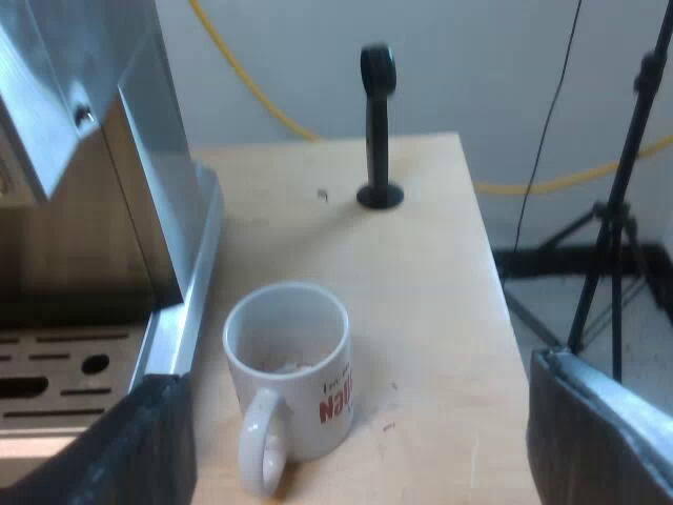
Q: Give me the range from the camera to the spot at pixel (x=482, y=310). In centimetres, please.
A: 55 centimetres
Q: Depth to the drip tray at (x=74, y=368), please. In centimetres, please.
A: 45 centimetres
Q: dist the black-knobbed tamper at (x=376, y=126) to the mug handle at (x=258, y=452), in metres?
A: 0.35 metres
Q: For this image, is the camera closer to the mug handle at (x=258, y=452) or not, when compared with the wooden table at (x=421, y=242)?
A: yes
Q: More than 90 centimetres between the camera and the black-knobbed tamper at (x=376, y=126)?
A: no
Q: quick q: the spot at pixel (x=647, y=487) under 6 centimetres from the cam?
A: no
